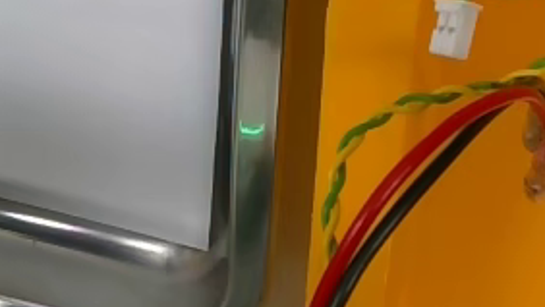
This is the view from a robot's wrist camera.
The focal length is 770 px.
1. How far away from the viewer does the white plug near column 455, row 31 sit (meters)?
0.135 meters
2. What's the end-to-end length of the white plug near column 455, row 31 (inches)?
0.4 inches
